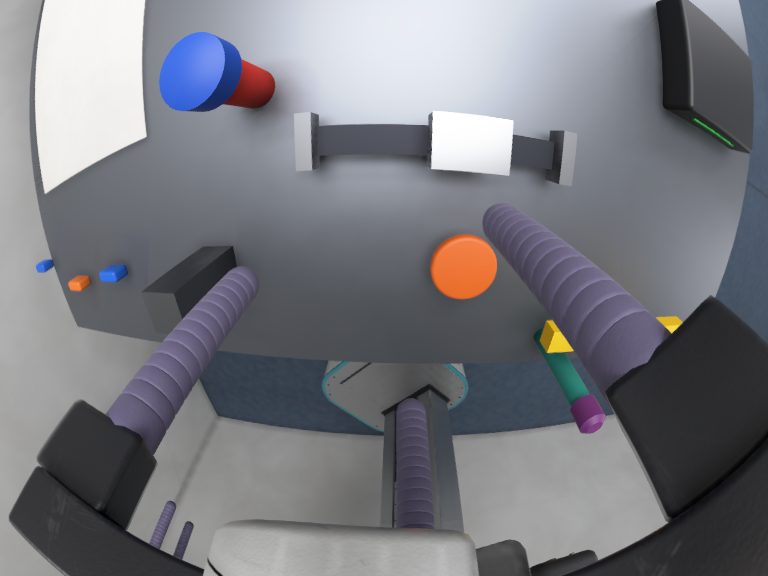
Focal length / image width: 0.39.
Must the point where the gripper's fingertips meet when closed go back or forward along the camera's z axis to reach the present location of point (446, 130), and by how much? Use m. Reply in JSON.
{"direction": "forward", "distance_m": 0.080}

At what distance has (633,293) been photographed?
1.189 feet

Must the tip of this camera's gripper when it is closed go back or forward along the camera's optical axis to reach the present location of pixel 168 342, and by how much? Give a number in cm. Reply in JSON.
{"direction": "back", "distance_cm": 6.6}

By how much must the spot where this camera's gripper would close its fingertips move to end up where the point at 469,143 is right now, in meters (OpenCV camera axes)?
(0.072, -0.132, 0.084)

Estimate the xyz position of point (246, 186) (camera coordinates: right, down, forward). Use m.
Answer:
(-0.163, -0.120, 0.316)

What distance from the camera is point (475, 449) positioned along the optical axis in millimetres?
1585

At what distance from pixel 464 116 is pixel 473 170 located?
0.156ft

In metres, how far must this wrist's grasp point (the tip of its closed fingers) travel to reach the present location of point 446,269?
0.196

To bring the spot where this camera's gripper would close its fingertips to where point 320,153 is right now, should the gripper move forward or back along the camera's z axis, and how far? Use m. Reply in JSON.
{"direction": "forward", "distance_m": 0.128}

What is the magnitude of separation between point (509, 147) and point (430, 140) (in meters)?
0.069

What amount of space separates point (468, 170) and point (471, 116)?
4.7 centimetres

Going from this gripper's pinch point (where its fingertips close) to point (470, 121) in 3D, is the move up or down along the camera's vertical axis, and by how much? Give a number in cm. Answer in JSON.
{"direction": "up", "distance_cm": 14.9}

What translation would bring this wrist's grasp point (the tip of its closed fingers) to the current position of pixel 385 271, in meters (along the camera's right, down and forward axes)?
(0.002, -0.031, 0.222)

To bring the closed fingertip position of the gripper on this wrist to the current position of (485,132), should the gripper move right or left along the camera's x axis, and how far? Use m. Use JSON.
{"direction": "right", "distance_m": 0.086}

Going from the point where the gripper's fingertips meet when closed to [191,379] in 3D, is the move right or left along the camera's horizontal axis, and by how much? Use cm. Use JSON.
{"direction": "left", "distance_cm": 5.7}

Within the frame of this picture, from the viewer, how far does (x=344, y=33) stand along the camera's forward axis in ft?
0.771

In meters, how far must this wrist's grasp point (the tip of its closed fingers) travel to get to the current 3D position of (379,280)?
0.228

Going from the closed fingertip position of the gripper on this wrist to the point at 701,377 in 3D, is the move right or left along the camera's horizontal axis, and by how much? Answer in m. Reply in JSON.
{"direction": "right", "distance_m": 0.043}

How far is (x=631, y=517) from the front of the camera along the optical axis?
936 millimetres

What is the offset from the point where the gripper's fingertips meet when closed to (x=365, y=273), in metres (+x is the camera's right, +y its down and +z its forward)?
(-0.022, -0.029, 0.224)
